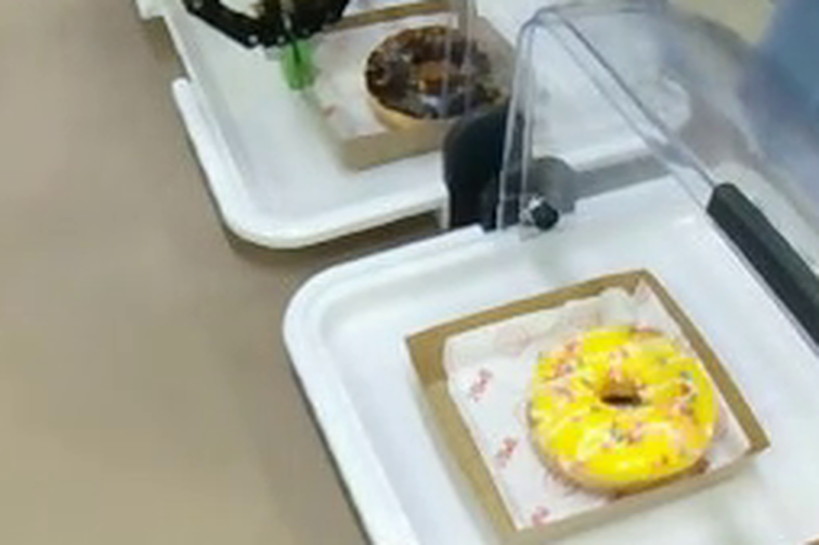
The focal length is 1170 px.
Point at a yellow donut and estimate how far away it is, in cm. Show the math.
Pixel: (620, 398)
Opposite edges: (530, 409), (714, 409)
Size in the image = 714 - 530 = 184 px
Physical size ≈ 9.0 cm
Depth = focal length · physical size / size in the image = 1170 · 9.0 / 184 = 57.2 cm
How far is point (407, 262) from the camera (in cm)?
63.3
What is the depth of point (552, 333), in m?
0.610
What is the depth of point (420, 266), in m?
0.632
